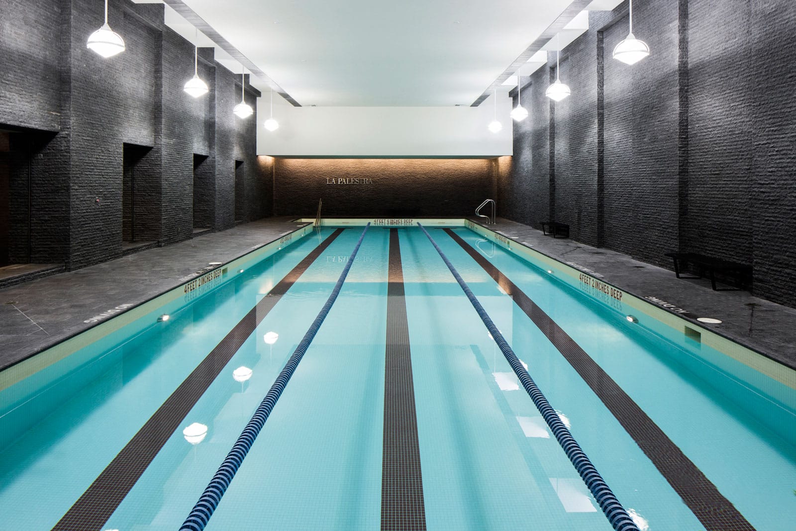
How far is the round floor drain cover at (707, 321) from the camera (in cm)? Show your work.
Edge pixels: (696, 319), (722, 322)
Real span ≈ 20.4 cm
Apparent span = √((722 − 696)² + (322 − 319)²) = 26 px
Focal length ≈ 550 px
Distance from the camera = focal length × real span ÷ apparent span = 550 × 20.4 ÷ 26 = 431.5 cm
